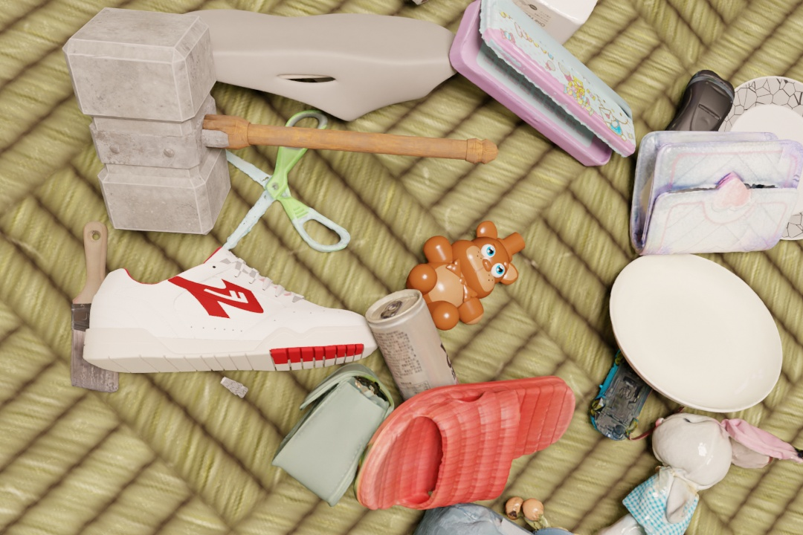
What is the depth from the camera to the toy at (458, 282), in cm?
65.6
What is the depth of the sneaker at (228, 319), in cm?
59.7
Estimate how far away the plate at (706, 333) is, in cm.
69.0
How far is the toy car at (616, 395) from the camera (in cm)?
69.3
